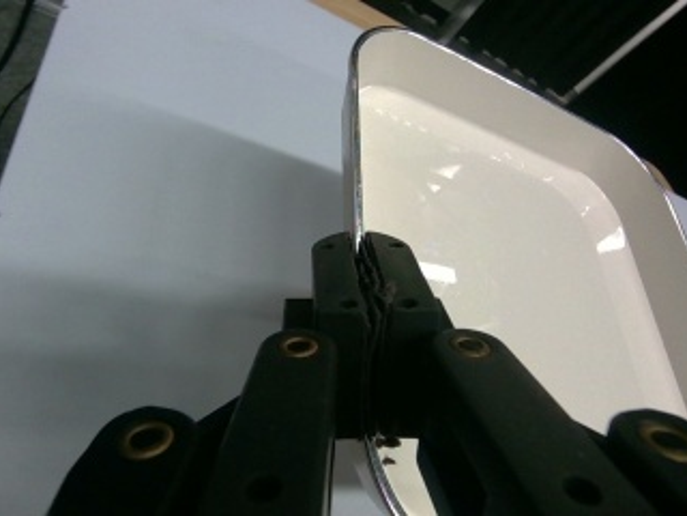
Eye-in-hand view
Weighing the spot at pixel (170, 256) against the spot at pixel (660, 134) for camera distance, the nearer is the spot at pixel (170, 256).
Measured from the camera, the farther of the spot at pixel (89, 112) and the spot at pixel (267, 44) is the spot at pixel (267, 44).
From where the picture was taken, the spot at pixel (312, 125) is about 10.7 inches away.
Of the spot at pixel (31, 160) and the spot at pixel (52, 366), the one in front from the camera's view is the spot at pixel (52, 366).
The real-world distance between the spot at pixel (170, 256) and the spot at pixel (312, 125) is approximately 5.2 inches.
